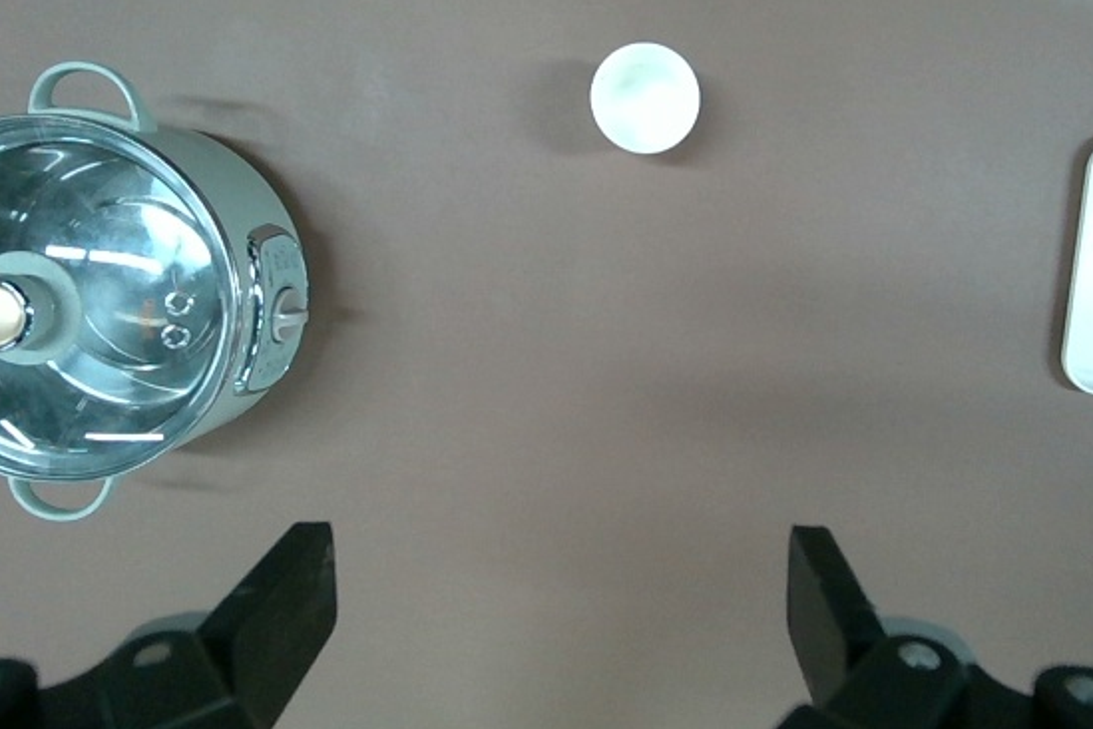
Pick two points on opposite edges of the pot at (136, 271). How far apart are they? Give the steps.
True span ~ 24.8 cm
Opposite edges: (137, 92), (137, 467)
Apparent span = 467 - 92 = 375 px
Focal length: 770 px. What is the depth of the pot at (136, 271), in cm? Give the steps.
Distance = focal length * true span / apparent span = 770 * 24.8 / 375 = 50.9 cm
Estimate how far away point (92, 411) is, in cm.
54.4
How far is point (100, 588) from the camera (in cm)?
65.6
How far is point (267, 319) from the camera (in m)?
0.530
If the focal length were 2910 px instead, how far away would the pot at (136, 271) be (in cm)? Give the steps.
Distance = focal length * true span / apparent span = 2910 * 24.8 / 375 = 192.4 cm
